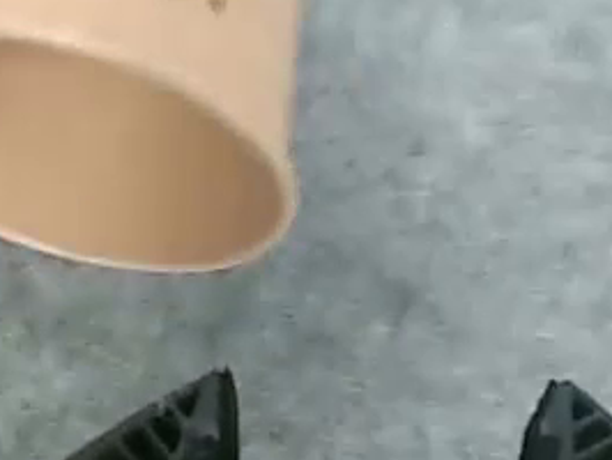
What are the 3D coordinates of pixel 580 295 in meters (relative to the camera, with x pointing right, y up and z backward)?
(0.073, -0.017, -0.279)

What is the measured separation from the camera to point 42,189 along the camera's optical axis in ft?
0.634

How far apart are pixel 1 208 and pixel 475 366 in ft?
0.408

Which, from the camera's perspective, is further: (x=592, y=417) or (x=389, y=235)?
(x=389, y=235)

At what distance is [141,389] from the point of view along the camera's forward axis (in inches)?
8.29

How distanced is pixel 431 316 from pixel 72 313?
90 millimetres

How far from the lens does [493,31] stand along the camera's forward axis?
280 mm

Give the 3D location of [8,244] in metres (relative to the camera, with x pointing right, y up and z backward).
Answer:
(-0.058, -0.003, -0.202)

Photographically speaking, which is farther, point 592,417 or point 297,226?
point 297,226

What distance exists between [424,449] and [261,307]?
2.11 inches

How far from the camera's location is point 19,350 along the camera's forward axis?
7.85 inches

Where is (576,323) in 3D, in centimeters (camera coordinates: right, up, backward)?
(7.1, -2.4, -27.6)

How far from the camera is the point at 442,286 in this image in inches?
10.10

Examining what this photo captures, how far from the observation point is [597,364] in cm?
27.6

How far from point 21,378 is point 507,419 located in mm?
122

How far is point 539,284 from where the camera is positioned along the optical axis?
0.273 m

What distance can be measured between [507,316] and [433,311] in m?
0.023

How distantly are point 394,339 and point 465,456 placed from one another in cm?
3.4

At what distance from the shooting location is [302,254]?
23.7cm

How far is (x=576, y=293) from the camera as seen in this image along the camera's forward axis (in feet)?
0.912
